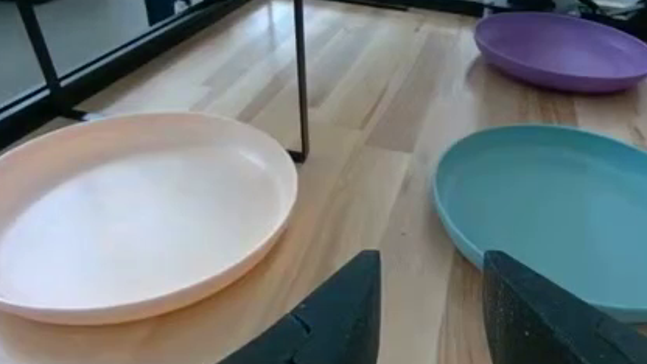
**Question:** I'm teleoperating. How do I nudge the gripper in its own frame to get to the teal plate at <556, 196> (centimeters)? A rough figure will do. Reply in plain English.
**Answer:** The fingertips will meet the teal plate at <556, 196> after a gripper-frame move of 10 centimeters to the right, 7 centimeters down and 23 centimeters forward.

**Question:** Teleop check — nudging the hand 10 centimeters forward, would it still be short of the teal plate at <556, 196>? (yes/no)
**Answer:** Yes.

